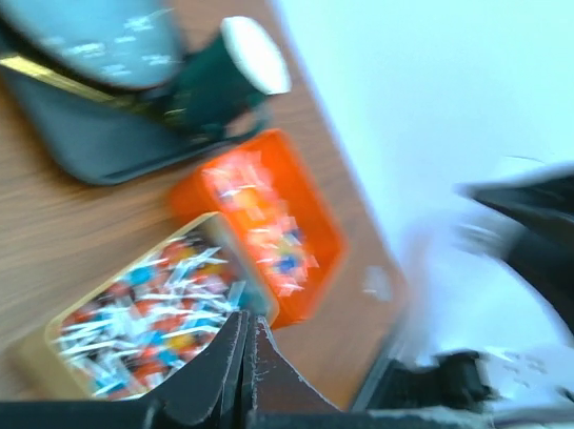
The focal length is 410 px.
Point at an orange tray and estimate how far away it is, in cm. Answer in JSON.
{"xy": [195, 197], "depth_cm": 38.4}
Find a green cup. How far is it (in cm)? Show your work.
Pixel: (228, 79)
Endpoints: (196, 136), (268, 35)
Apparent size = sqrt((268 - 196)^2 + (136 - 35)^2) = 124 px
Physical size: about 13.0 cm
Depth = focal length * physical size / apparent size = 410 * 13.0 / 124 = 43.0 cm
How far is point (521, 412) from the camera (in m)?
0.794
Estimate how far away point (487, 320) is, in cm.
85.2
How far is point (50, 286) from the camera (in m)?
0.287
